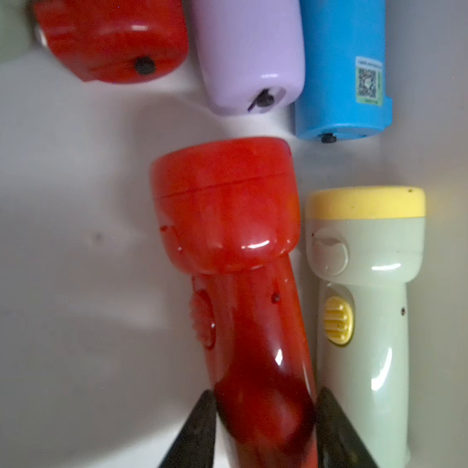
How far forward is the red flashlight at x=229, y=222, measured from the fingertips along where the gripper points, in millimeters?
5 millimetres
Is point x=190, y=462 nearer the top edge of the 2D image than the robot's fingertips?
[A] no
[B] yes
A
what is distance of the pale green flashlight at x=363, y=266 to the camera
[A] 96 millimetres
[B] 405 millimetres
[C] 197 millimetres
A
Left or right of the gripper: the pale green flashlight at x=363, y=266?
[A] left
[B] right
B
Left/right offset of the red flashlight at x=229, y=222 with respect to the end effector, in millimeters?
Left: 9 millimetres
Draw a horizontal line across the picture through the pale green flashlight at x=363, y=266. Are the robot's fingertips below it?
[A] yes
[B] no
A
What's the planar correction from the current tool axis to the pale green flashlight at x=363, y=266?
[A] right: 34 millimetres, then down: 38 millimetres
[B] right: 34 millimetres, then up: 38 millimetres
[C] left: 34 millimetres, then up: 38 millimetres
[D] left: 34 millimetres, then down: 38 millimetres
B
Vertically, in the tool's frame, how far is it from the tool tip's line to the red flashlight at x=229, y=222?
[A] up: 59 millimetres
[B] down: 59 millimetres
A
